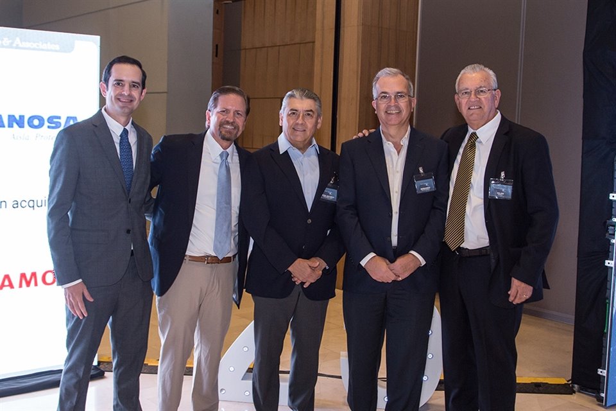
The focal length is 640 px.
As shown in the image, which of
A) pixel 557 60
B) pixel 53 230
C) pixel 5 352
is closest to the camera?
pixel 53 230

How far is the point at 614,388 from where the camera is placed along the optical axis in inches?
158

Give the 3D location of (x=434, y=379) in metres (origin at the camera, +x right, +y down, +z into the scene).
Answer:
(0.75, 1.04, 3.85)

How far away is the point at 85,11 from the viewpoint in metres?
8.41

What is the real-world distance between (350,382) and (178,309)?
910 millimetres

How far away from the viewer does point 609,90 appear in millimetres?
4047

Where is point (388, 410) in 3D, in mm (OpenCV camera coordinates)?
(389, 989, 3107)

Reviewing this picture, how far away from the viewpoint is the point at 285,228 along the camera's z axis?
315cm

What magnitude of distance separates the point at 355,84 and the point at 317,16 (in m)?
0.95

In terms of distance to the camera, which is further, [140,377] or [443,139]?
[140,377]

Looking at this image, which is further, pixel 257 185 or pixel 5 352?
pixel 5 352

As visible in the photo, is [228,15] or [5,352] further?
[228,15]

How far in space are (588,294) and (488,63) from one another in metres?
3.16

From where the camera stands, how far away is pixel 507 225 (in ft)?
9.80

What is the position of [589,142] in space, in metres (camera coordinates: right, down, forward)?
(1.80, -0.40, 4.12)

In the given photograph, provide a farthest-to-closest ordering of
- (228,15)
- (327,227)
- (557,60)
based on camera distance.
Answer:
(228,15) → (557,60) → (327,227)

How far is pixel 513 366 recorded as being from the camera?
3.10 meters

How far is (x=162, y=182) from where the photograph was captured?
10.3ft

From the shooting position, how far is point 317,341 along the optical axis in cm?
326

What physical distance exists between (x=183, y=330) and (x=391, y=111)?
4.76 feet

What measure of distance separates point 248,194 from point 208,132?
37 cm

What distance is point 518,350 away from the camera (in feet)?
17.0

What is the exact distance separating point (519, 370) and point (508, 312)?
187 centimetres
